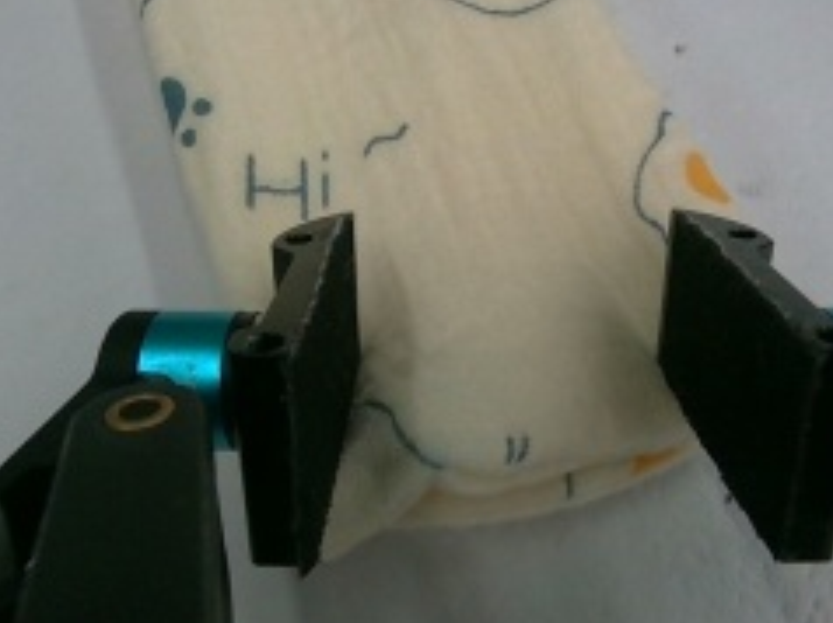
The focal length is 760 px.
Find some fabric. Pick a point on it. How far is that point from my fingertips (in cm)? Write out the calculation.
Where the fingertips would meet: pixel (493, 292), depth ≈ 11.2 cm
Fabric: pixel (404, 85), depth ≈ 12.9 cm
Forward = object depth − fingertip depth = 12.9 − 11.2 = 1.7 cm
Right of the fingertips ≈ -1.4 cm
Down from the fingertips ≈ -3.4 cm
Straight-line distance = √(forward² + right² + down²) = √(1.7² + (-1.4)² + (-3.4)²) = 4.1 cm
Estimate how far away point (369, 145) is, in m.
0.121
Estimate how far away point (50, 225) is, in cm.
13.0
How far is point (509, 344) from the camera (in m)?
0.099
